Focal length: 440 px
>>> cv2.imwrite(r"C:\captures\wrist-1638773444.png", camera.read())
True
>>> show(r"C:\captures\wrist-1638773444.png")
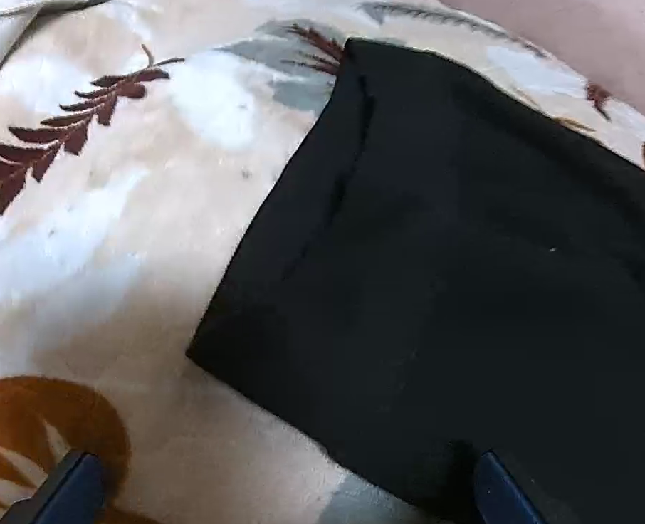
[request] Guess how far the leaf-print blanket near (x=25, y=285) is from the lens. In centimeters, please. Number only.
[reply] 12.2
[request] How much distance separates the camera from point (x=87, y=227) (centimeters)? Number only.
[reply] 13.8
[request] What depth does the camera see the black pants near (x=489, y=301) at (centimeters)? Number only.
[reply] 14.5
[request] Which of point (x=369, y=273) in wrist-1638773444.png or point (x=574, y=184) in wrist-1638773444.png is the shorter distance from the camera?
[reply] point (x=369, y=273) in wrist-1638773444.png
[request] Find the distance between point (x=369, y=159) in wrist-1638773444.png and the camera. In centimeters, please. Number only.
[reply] 17.9
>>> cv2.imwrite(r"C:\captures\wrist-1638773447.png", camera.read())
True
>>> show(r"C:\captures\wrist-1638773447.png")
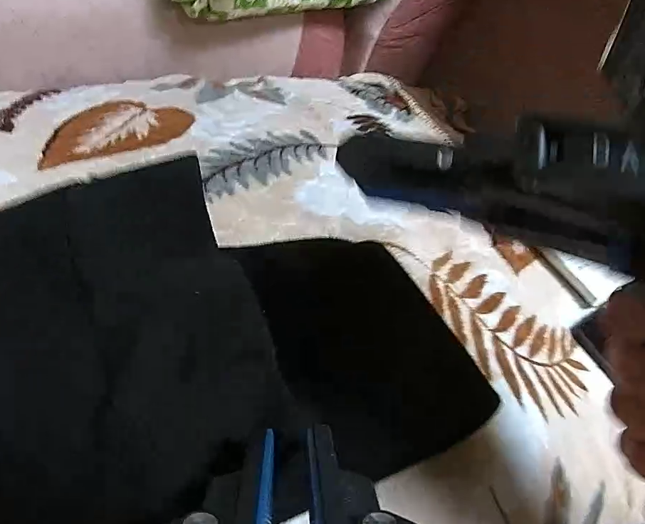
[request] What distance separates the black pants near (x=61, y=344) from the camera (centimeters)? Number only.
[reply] 14.0
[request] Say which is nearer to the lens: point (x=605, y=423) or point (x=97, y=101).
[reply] point (x=605, y=423)
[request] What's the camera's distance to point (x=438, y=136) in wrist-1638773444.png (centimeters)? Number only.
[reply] 20.2
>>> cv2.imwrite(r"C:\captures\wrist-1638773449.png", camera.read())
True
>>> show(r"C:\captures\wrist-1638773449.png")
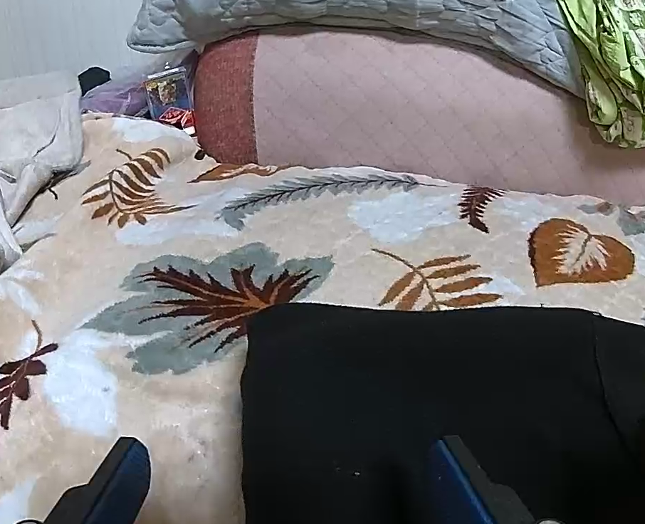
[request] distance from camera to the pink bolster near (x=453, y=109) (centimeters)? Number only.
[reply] 51.2
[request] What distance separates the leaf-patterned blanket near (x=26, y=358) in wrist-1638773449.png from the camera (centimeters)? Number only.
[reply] 22.3
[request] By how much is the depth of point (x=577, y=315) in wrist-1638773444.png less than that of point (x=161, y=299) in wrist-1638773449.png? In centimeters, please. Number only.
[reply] 12.3
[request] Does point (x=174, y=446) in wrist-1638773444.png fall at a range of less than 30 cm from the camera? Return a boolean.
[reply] True
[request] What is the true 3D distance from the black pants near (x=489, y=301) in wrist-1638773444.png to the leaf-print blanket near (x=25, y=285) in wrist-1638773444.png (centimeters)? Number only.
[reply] 15.8
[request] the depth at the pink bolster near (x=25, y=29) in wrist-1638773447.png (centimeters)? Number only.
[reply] 37.8
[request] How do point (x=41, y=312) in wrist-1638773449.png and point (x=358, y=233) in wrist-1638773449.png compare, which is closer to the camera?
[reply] point (x=41, y=312) in wrist-1638773449.png
